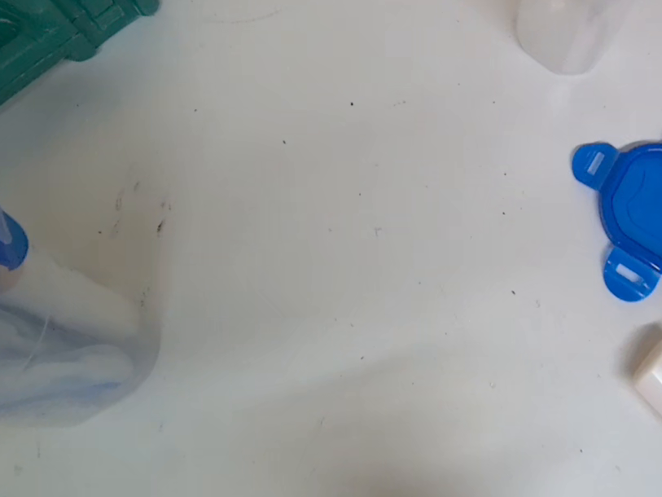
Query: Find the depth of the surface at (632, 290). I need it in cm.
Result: Approx. 29.8 cm
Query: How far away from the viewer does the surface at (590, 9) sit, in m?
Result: Approx. 0.294 m
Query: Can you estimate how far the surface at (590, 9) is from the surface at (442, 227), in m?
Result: Approx. 0.153 m
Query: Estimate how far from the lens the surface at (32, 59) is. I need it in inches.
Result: Approx. 14.8 in
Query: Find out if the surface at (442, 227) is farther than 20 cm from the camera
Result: Yes
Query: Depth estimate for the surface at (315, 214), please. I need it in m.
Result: Approx. 0.350 m
